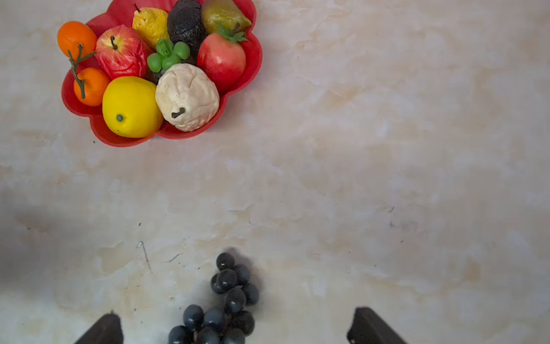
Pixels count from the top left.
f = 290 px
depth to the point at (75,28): 12.6 inches
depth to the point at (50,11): 18.1 inches
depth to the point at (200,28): 13.9 inches
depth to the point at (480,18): 15.6 inches
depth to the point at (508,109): 13.7 inches
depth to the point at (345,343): 10.6 inches
